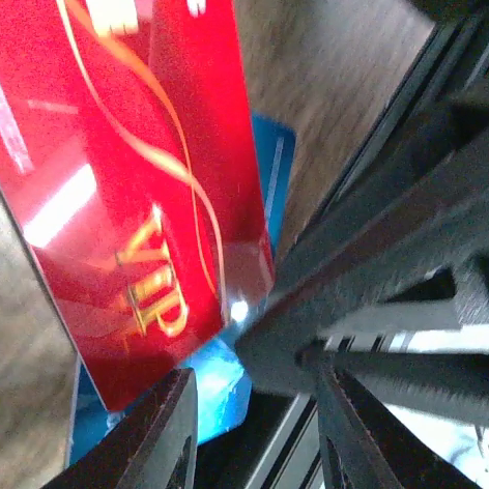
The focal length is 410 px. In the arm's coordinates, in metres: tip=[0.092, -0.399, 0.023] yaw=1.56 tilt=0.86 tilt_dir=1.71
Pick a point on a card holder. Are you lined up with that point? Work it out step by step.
Card holder: at (222, 390)
Going straight down, the gripper lands at: (212, 366)
Error right in the picture ≈ 0.003 m
Error up in the picture ≈ -0.010 m
Picture right, in the arm's axes = (cos(yaw), sin(yaw)) = (cos(1.56), sin(1.56)) = (0.011, 1.000)
Picture up, in the arm's axes = (-sin(yaw), cos(yaw)) = (-1.000, 0.011)
Move = error right × picture right + error up × picture up = 0.003 × (0.011, 1.000) + (-0.010) × (-1.000, 0.011) = (0.010, 0.003) m
Goal = tip + move = (0.092, -0.399) + (0.010, 0.003) = (0.102, -0.396) m
Distance to move = √(0.010² + 0.003²) = 0.010 m
Lined up (within 0.02 m)? 0.010 < 0.02, so yes
